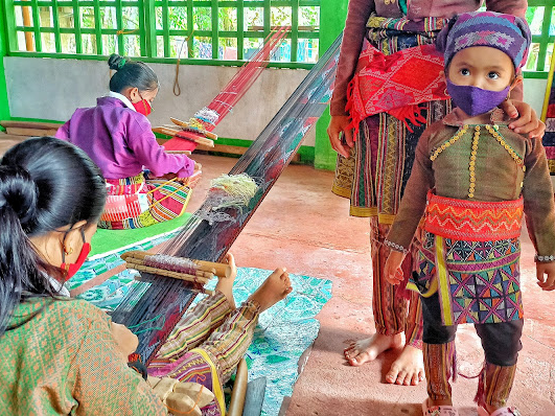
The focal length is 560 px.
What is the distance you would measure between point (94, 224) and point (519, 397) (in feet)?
4.39

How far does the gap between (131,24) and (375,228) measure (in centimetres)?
448

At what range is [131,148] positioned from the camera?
2.90m

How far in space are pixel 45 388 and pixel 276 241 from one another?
2.24m

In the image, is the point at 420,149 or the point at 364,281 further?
the point at 364,281

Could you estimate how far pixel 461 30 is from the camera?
1247 millimetres

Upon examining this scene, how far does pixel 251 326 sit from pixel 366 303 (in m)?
0.72

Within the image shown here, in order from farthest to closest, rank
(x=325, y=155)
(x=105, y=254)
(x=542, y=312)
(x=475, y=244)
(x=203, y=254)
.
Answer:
1. (x=325, y=155)
2. (x=105, y=254)
3. (x=542, y=312)
4. (x=203, y=254)
5. (x=475, y=244)

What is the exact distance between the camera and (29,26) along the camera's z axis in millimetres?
6088

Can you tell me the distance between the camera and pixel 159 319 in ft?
4.26

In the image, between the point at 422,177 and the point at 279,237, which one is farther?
the point at 279,237

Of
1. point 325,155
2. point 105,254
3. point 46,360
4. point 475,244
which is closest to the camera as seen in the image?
point 46,360

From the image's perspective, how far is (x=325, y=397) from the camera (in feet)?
5.48

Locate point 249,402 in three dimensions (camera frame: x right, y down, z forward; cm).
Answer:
(-7, 51, 146)

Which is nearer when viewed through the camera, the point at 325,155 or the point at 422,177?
the point at 422,177

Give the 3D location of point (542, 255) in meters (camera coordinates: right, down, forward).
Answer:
(0.62, 0.11, 1.35)

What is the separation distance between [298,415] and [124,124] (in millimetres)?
1795

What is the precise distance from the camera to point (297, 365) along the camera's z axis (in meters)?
1.83

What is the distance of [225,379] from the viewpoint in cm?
153

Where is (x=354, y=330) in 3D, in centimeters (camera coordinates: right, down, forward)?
(28, 45, 208)

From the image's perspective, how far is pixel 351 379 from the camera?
1767 mm

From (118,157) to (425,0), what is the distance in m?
1.87

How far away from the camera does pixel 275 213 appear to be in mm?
3547
